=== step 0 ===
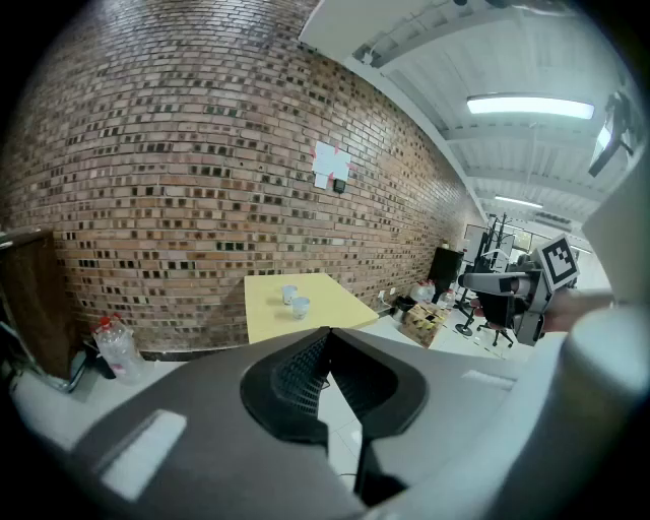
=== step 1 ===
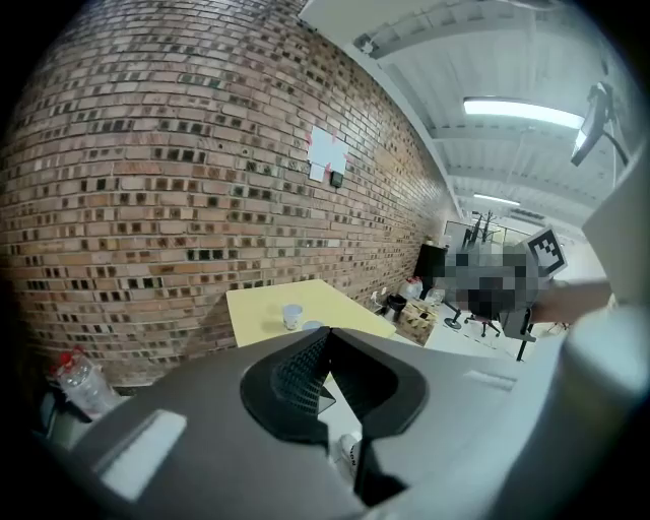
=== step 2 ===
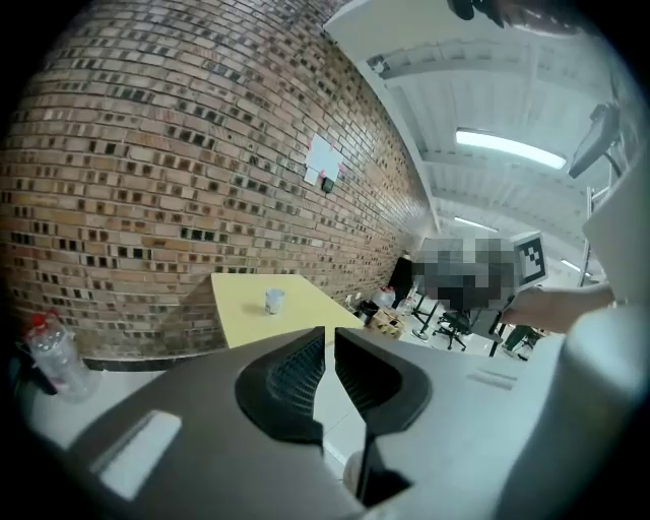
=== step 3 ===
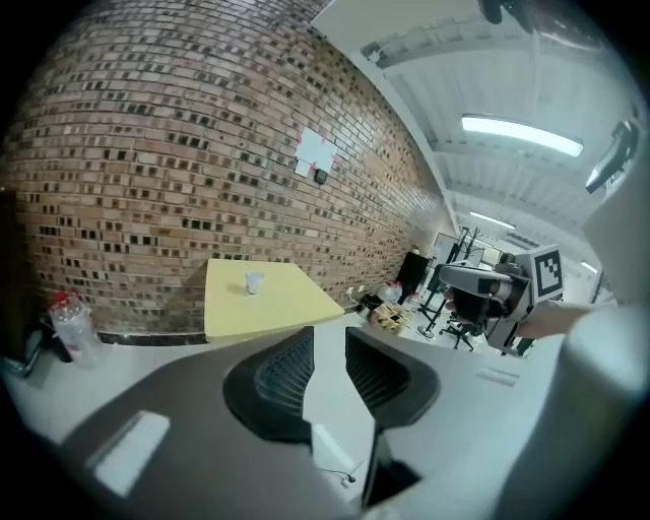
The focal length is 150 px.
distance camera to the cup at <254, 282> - 24.2 inches
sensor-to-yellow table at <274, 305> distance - 24.6 inches
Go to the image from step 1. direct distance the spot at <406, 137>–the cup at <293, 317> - 78.7 inches
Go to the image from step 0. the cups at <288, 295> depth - 26.6 inches
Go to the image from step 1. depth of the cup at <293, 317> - 19.7 inches
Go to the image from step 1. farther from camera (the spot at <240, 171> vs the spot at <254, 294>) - The spot at <254, 294>
